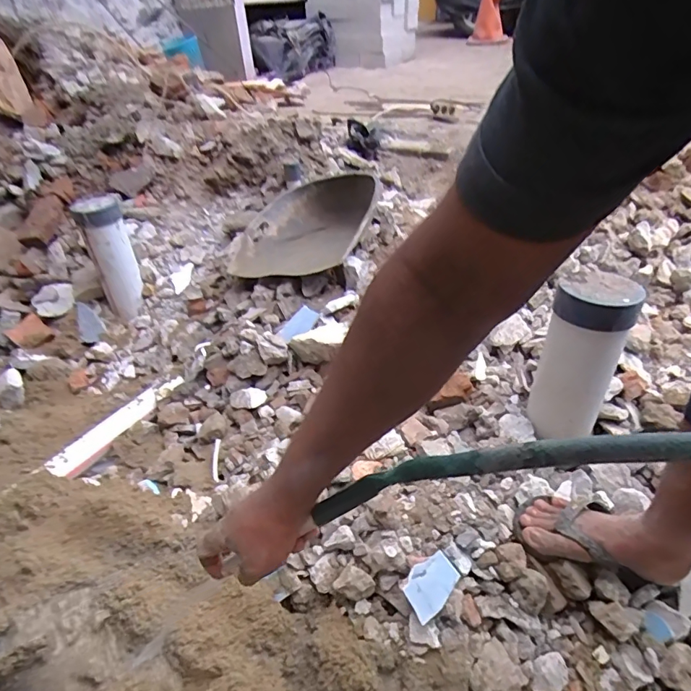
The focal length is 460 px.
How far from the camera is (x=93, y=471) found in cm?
101.1

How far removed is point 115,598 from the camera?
0.669m

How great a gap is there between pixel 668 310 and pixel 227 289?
1.090m

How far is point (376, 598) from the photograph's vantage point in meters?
0.666

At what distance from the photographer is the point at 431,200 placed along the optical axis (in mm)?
1699

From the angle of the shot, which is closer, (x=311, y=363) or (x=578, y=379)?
(x=578, y=379)

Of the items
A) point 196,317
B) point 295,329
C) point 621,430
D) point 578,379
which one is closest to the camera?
point 578,379

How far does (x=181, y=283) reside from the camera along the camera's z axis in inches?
58.23

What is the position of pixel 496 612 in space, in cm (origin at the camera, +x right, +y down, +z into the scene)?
(20.3, 35.7, 62.2)

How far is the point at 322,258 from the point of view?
1.235m

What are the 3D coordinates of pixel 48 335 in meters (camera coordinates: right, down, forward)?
(-0.922, -0.030, 1.441)

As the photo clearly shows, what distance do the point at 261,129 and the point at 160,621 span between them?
5.215 feet

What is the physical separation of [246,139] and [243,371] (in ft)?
3.444

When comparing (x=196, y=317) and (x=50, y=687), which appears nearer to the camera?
(x=50, y=687)

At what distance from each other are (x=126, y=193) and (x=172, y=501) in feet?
3.891

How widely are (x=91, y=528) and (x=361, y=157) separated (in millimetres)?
1583

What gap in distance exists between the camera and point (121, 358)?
135.9 cm

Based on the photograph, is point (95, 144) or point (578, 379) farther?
point (95, 144)

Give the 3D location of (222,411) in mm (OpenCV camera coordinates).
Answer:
(-273, 147, 1036)

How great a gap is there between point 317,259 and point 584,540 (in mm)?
876

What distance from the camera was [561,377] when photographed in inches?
29.47

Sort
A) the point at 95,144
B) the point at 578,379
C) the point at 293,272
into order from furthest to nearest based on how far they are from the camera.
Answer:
1. the point at 95,144
2. the point at 293,272
3. the point at 578,379

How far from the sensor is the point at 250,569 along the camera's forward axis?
1.305ft
